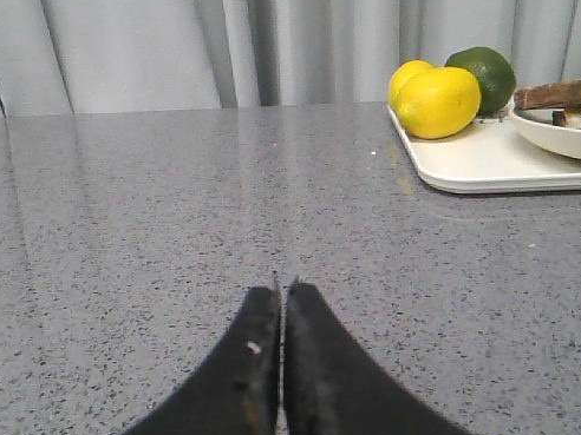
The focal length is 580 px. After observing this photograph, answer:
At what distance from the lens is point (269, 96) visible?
2.418 ft

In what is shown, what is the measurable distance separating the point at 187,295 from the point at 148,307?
0.070 feet

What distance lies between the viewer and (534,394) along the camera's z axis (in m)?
0.230

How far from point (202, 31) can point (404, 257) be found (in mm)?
469

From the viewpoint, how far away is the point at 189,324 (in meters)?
0.287

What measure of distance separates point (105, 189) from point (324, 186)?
18.0 cm

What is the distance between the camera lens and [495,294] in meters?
0.295

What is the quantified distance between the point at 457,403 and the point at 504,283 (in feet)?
0.317

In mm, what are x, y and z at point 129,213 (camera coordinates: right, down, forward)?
(-118, -3, 421)

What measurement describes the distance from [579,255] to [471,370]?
12.6cm

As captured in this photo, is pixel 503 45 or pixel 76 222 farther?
pixel 503 45

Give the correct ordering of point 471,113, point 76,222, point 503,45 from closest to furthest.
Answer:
point 76,222 < point 471,113 < point 503,45

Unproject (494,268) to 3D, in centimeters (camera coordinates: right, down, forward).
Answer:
(11.0, 2.7, 31.9)

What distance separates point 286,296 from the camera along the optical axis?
0.304 metres

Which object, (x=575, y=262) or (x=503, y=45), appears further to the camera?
(x=503, y=45)

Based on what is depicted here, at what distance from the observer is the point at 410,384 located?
0.238m

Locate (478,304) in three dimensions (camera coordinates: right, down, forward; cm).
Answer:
(9.2, 4.2, 28.8)

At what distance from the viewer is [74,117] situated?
715 millimetres

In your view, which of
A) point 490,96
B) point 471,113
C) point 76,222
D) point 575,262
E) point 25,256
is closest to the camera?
point 575,262

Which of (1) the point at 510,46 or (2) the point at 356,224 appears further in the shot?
(1) the point at 510,46

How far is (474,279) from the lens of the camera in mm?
308

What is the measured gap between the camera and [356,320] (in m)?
0.281

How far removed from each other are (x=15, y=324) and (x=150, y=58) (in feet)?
1.547
